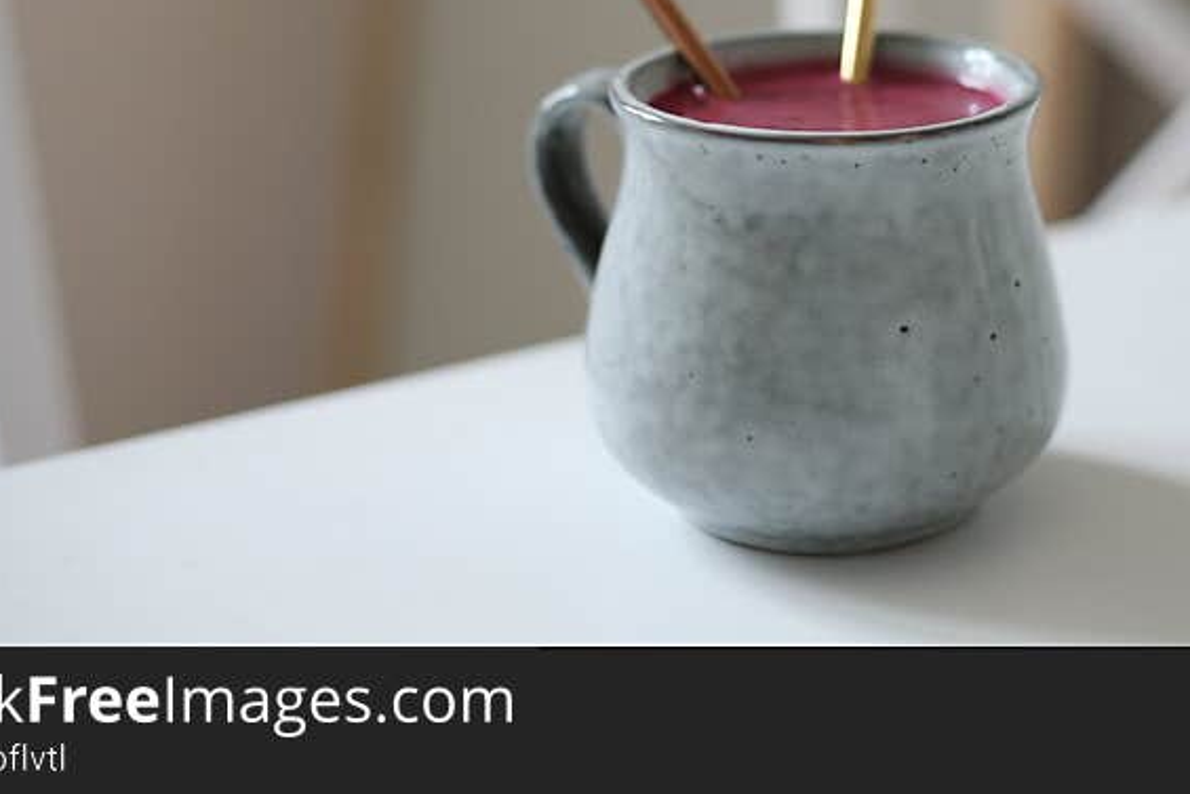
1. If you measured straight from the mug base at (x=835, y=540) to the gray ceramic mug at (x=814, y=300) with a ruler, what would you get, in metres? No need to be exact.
Around 0.05 m.
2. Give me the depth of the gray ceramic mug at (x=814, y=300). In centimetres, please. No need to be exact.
55 cm.
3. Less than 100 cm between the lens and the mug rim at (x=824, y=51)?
yes
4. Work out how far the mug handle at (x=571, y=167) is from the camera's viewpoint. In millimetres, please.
It's 596 mm away.
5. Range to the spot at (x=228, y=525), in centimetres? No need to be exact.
It's 60 cm away.
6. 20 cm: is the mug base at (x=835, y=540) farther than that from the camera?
yes
